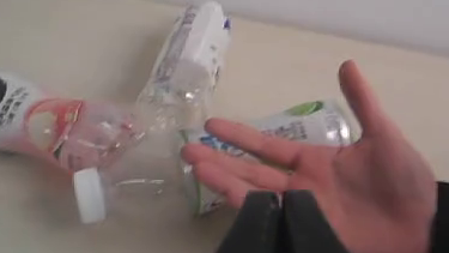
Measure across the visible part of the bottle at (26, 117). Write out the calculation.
Real span ~ 5.4 cm
Endpoints: (17, 151), (36, 87)
Span in pixels = sqrt((36 - 17)**2 + (151 - 87)**2) = 67 px
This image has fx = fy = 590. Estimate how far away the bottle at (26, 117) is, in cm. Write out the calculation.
Depth = focal length * real span / span in pixels = 590 * 5.4 / 67 = 47.6 cm
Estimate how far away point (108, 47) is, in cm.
66.6
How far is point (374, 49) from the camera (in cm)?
70.7
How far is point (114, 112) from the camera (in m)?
0.483
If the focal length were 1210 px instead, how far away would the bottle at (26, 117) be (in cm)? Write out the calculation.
Depth = focal length * real span / span in pixels = 1210 * 5.4 / 67 = 97.5 cm
